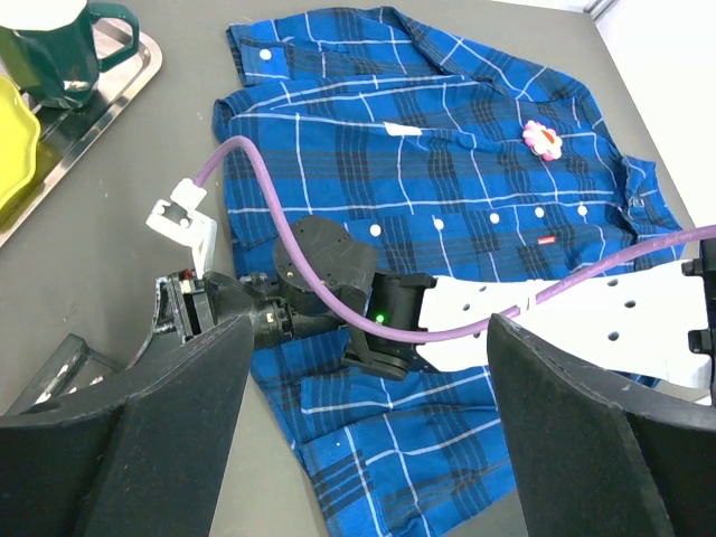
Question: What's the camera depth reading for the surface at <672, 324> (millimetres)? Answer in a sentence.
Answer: The estimated depth of the surface at <672, 324> from the camera is 241 mm.

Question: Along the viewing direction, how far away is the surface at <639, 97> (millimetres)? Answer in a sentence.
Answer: The z-distance from the camera to the surface at <639, 97> is 806 mm.

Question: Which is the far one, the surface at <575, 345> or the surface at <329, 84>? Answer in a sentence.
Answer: Of the surface at <575, 345> and the surface at <329, 84>, the one sitting further away is the surface at <329, 84>.

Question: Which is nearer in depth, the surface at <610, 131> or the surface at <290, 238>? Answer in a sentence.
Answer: Of the surface at <610, 131> and the surface at <290, 238>, the one in front from the camera's view is the surface at <290, 238>.

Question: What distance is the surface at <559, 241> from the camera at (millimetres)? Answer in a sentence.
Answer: The camera is separated from the surface at <559, 241> by 598 mm.

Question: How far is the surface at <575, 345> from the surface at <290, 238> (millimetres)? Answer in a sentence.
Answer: The direct distance between the surface at <575, 345> and the surface at <290, 238> works out to 191 mm.

